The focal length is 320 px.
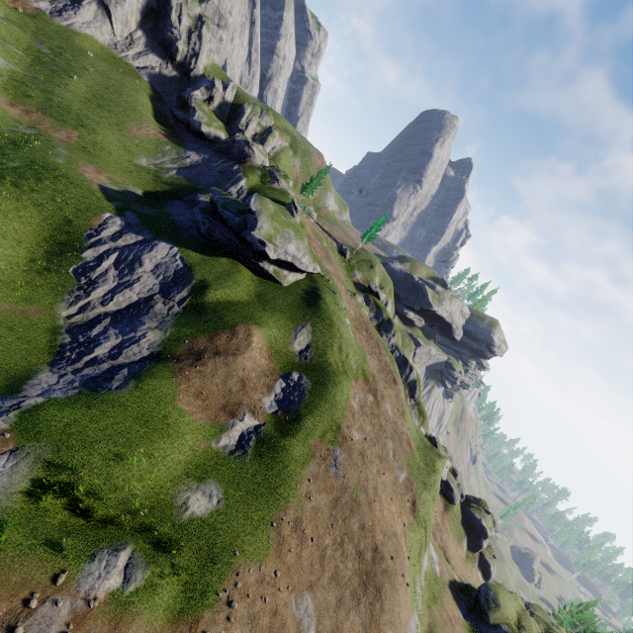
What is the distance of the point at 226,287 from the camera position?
32.4 metres

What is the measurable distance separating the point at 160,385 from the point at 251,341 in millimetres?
9295

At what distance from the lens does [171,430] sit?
769 inches

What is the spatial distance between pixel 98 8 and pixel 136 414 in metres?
69.2

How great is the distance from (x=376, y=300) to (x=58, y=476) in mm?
50442

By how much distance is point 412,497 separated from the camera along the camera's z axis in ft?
93.2

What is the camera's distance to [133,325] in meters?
26.7

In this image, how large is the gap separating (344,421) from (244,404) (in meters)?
9.15

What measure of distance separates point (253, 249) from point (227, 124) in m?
42.2

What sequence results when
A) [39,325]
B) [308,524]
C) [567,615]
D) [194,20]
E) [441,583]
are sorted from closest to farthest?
[308,524] → [39,325] → [441,583] → [567,615] → [194,20]

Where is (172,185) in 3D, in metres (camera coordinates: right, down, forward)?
(-20.66, -18.81, 45.44)

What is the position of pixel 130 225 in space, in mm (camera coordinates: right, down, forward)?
(-19789, -9711, 33594)

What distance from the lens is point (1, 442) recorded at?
1473 cm

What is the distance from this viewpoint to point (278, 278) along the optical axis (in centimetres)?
3775

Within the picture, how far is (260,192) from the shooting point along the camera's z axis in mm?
48094

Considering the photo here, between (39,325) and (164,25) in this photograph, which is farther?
(164,25)

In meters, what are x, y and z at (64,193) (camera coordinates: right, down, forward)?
(-25.21, -12.33, 31.70)

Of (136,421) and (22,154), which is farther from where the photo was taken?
(22,154)

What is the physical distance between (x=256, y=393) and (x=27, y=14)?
65.5m

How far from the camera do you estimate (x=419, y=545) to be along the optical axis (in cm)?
2681

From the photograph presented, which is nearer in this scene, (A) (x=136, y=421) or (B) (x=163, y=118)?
(A) (x=136, y=421)

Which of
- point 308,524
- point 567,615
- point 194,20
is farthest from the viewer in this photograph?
point 194,20

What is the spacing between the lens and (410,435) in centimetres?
3541
